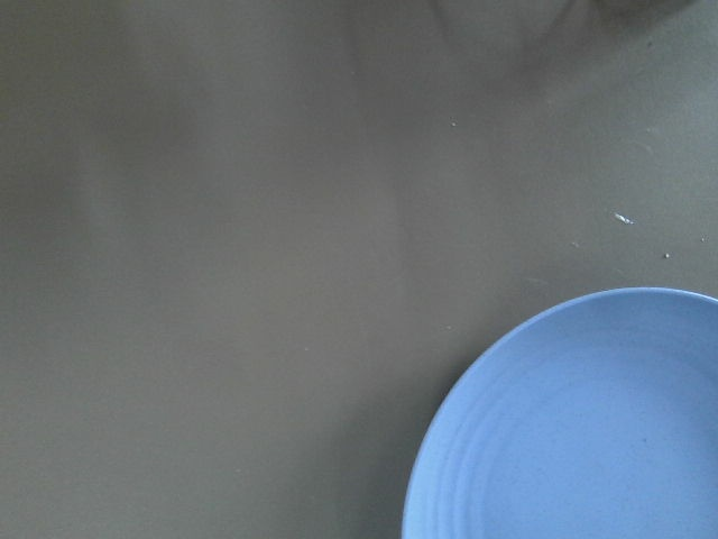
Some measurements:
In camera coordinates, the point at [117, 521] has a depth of 10 inches.
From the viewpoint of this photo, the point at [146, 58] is 11 inches away.
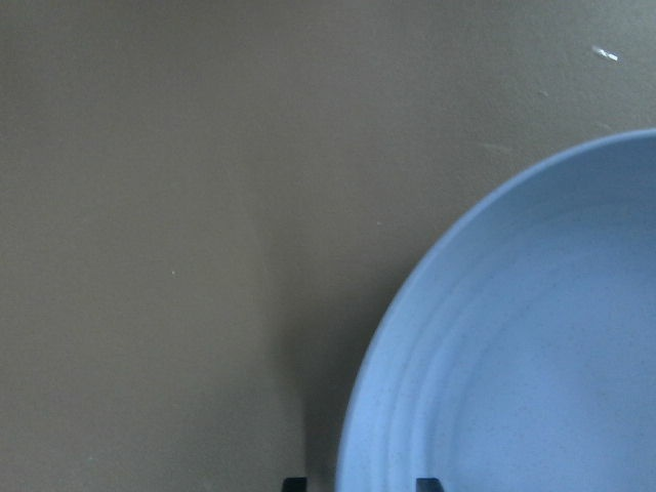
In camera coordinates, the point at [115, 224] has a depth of 6 inches.
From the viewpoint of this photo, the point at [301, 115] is 7 inches away.
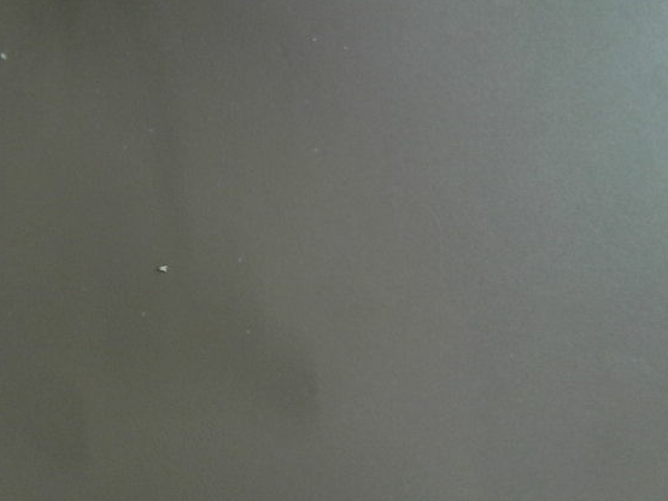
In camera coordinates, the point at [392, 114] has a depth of 8 inches.
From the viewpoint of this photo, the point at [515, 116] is 9 inches away.
